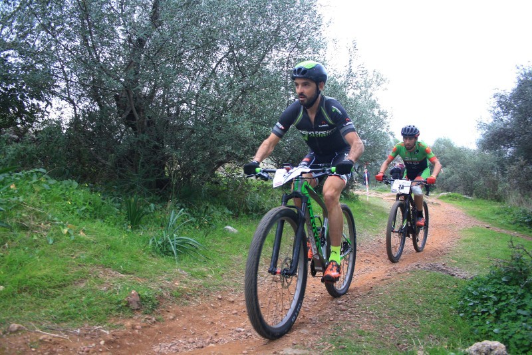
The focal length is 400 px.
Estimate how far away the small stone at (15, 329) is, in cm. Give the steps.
Endpoints: (7, 330), (25, 327)
Real size ≈ 14.4 cm
Size in the image = √((25 − 7)² + (330 − 327)²) = 18 px
Depth = focal length × real size / size in the image = 400 × 14.4 / 18 = 320.0 cm
